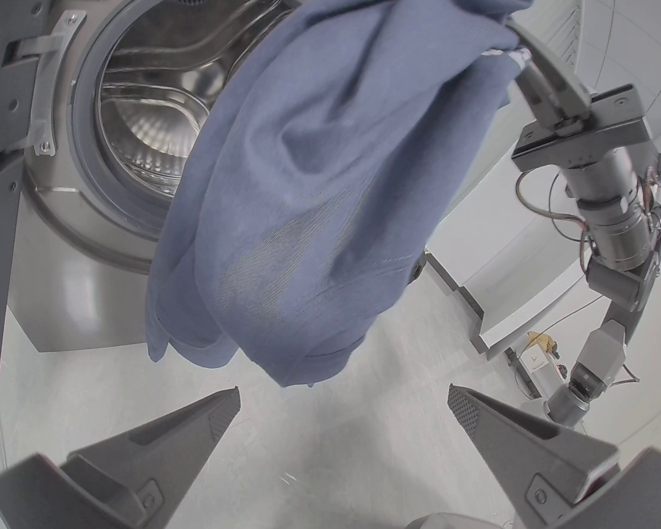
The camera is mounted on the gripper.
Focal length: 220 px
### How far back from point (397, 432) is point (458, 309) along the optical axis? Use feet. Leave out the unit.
4.3

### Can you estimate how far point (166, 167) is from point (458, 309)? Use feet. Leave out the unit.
7.4

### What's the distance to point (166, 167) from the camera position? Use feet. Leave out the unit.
1.3

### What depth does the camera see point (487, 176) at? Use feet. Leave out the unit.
6.2

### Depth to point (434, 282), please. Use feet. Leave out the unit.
6.5

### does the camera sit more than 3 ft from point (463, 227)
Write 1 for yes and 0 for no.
1

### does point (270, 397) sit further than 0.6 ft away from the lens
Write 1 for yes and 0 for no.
1

